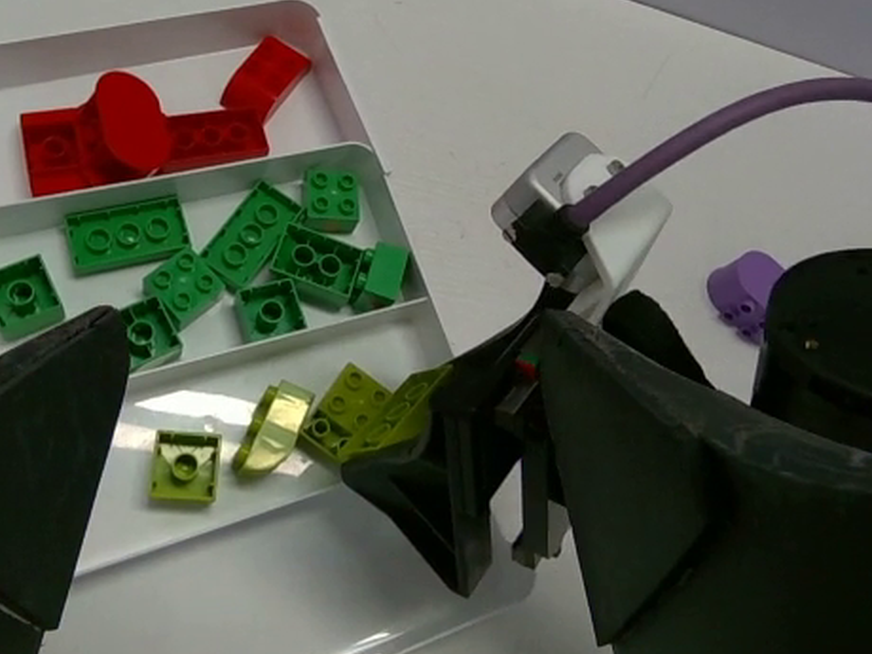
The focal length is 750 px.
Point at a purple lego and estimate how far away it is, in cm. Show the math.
Location: (740, 287)
Edges: (730, 322), (753, 250)
Apparent size = sqrt((753 - 730)^2 + (322 - 250)^2) = 76 px
Real size: about 5.1 cm
Distance = focal length * real size / apparent size = 750 * 5.1 / 76 = 50.3 cm
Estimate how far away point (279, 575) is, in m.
0.37
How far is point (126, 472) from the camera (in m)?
0.37
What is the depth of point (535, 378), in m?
0.25
